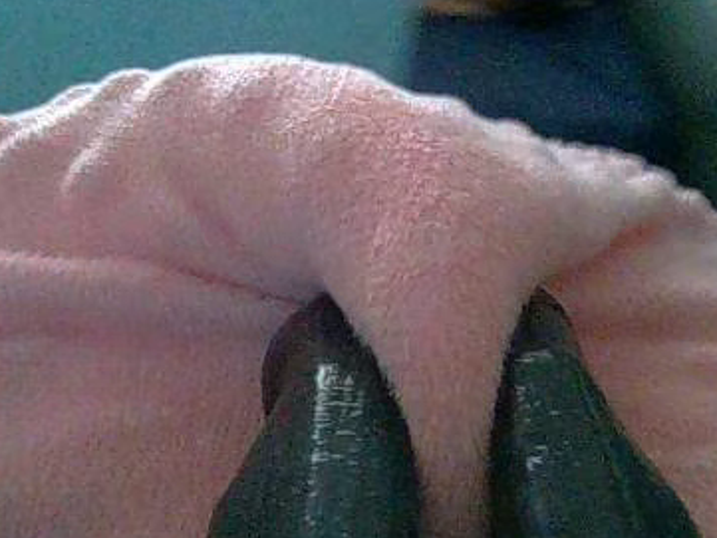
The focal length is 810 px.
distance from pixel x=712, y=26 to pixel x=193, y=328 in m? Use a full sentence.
The straight-line distance between pixel x=712, y=26 and pixel x=193, y=328 is 0.993m.
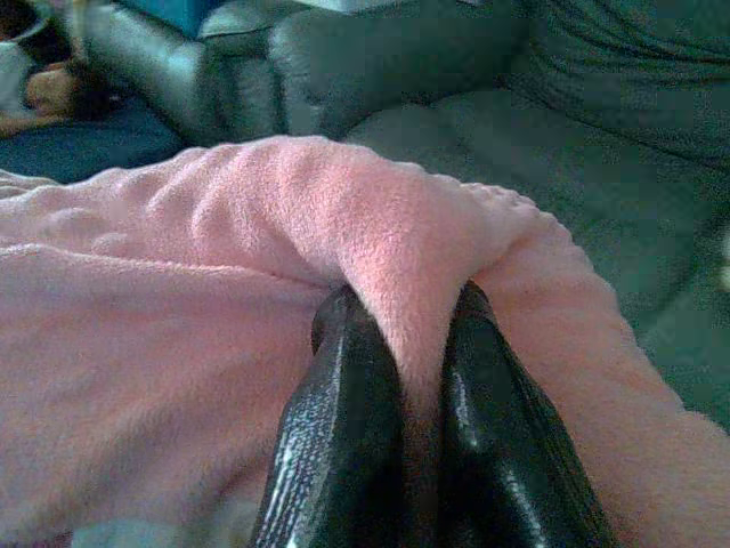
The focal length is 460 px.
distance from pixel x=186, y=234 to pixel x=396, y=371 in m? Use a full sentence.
The straight-line distance between pixel x=186, y=234 and pixel x=396, y=371 is 0.072m.
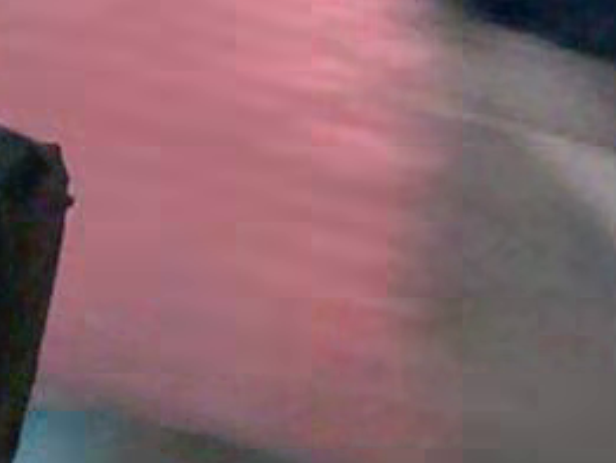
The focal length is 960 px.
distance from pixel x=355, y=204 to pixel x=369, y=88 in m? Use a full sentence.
The straight-line distance between pixel x=355, y=204 and pixel x=369, y=88 is 0.045m.
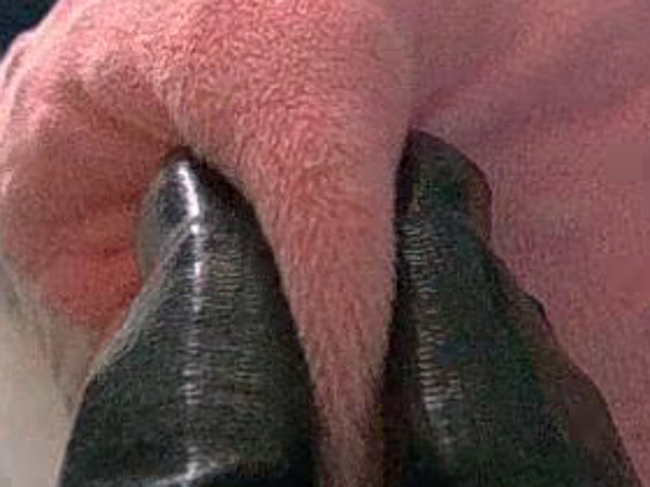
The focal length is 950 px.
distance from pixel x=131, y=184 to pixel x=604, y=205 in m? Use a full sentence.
The straight-line distance between pixel x=131, y=184 and pixel x=604, y=205 is 0.052m.
